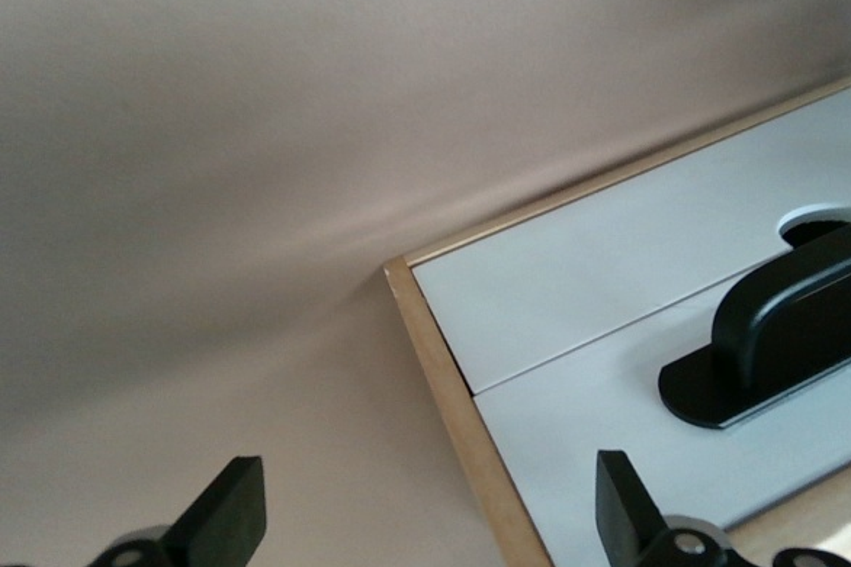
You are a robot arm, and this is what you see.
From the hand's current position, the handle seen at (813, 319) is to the right.
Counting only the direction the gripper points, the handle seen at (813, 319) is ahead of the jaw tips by 42 millimeters.
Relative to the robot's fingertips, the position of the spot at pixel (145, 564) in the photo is lower.
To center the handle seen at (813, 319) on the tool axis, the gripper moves 135 millimeters to the right and 34 millimeters up.
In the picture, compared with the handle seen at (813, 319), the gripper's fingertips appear lower.
